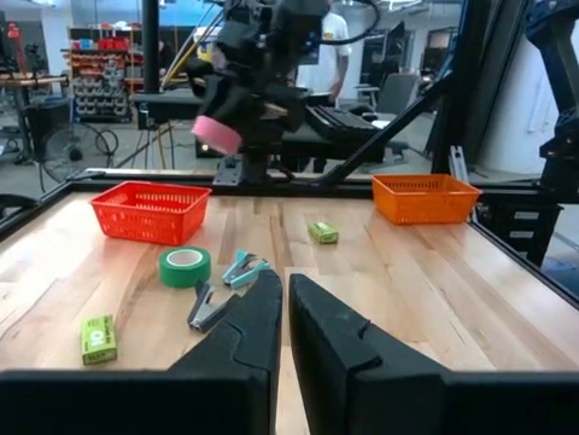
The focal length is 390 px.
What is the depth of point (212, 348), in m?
0.065
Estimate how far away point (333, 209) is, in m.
0.683
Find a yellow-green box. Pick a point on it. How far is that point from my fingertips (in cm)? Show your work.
Where the fingertips would meet: at (285, 289), depth: about 11.0 cm
Yellow-green box: at (99, 340), depth: about 34.1 cm
Forward = object depth - fingertip depth = 34.1 - 11.0 = 23.1 cm
Right of the fingertips: about -14.1 cm
Down from the fingertips: about 8.5 cm
Straight-line distance = sqrt(forward^2 + right^2 + down^2) = sqrt(23.1^2 + (-14.1)^2 + 8.5^2) = 28.4 cm
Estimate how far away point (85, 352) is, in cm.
32.9
